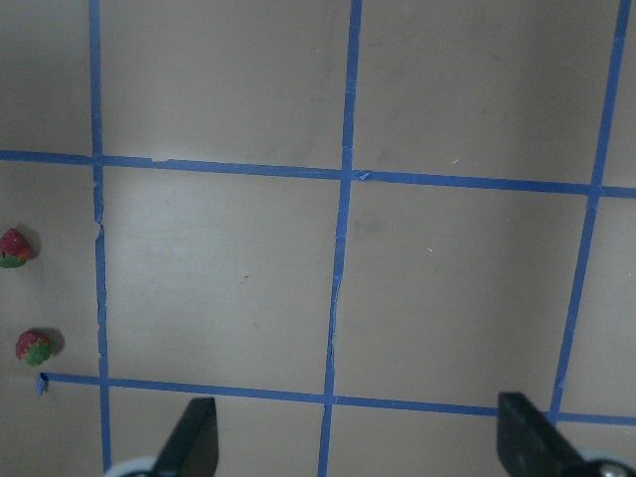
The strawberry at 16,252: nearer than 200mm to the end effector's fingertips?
no

